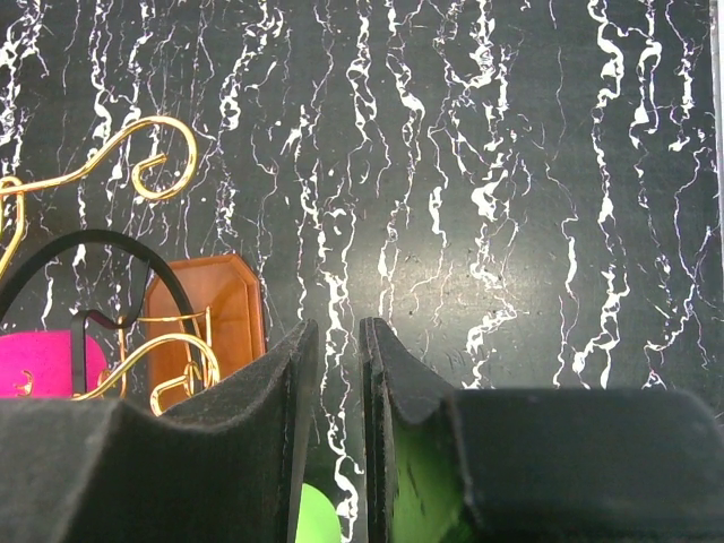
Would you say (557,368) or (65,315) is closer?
(557,368)

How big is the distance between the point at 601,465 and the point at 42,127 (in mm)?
713

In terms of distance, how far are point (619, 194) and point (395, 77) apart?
27.7cm

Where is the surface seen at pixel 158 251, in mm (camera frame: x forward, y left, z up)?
(524, 241, 28)

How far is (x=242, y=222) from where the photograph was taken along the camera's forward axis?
1.688 ft

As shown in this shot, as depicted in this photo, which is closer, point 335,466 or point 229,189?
point 335,466

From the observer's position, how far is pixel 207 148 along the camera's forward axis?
53.1cm

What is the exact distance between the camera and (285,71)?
20.88 inches

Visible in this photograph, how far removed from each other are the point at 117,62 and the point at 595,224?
607mm

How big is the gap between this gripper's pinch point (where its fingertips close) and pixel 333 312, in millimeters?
342

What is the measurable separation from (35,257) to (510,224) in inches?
16.39

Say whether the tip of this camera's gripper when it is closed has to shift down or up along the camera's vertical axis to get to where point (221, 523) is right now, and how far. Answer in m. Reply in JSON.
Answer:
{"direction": "down", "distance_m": 0.017}

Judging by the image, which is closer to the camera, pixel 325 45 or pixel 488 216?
pixel 488 216

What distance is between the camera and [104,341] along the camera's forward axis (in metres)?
0.520

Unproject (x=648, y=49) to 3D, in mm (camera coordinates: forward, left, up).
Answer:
(479, -311, 246)

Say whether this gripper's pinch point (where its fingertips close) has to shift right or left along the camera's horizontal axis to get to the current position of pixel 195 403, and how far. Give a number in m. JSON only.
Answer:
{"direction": "left", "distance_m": 0.022}

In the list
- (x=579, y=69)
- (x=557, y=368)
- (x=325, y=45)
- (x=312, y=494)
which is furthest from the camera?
(x=325, y=45)

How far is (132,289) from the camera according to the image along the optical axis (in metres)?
0.523

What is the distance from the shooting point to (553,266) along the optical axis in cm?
46.5

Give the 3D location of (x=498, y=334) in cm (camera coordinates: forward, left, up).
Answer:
(46.5, -14.2, -6.1)

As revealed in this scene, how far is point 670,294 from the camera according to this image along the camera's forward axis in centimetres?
44.8

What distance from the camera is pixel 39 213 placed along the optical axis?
1.806ft

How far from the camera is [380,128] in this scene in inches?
19.95

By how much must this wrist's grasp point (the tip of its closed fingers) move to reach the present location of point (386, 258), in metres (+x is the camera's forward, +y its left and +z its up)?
(0.340, -0.034, 0.036)

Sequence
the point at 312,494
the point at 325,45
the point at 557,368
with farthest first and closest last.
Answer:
the point at 325,45 > the point at 557,368 > the point at 312,494

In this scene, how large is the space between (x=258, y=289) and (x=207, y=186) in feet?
0.465

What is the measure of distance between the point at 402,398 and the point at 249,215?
464 millimetres
